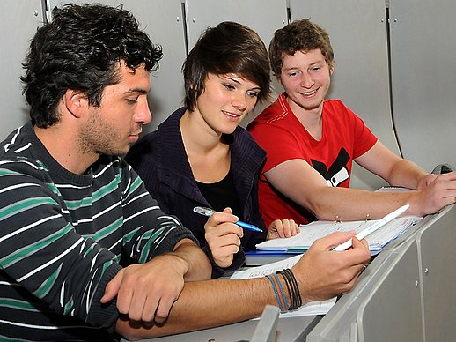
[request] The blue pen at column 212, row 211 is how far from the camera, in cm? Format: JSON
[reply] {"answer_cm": 201}
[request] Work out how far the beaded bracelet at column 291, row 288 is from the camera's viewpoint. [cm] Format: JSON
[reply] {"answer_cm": 172}
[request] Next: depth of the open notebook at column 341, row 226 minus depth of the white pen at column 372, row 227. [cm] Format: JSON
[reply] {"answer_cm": 35}
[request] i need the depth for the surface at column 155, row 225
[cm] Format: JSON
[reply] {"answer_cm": 195}
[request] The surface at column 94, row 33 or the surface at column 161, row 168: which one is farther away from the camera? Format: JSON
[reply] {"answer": "surface at column 161, row 168"}
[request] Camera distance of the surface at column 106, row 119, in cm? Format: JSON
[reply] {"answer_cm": 184}
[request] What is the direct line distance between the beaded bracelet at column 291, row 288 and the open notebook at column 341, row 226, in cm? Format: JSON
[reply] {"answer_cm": 49}
